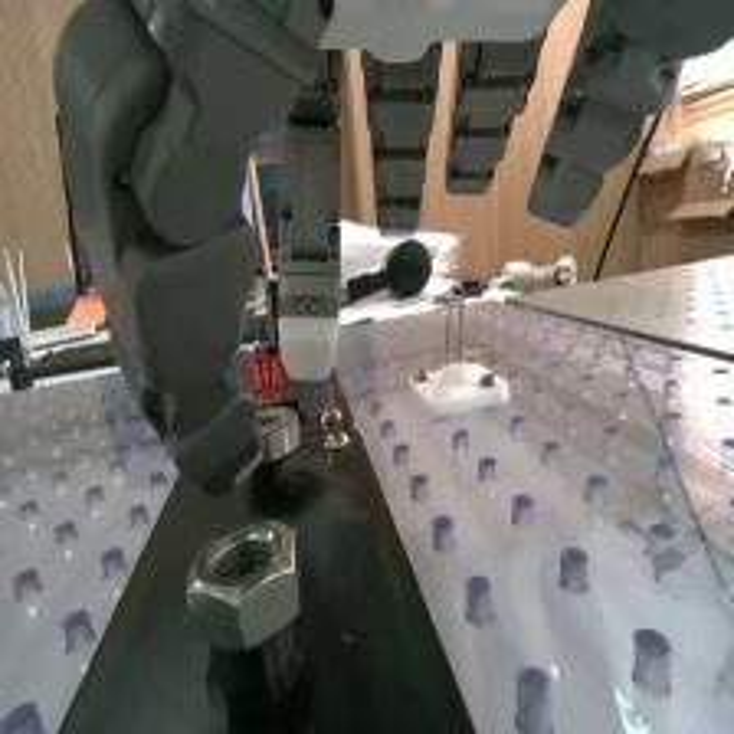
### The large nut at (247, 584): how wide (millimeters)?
18 mm

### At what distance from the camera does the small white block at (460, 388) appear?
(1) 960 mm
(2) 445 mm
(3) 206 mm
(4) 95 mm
(3)

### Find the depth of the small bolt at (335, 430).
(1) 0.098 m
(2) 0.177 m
(2)

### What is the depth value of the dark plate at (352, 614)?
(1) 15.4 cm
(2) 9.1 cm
(2)

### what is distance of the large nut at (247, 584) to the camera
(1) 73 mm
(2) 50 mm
(1)

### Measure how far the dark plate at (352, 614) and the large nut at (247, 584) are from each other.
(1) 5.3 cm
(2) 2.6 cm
(2)

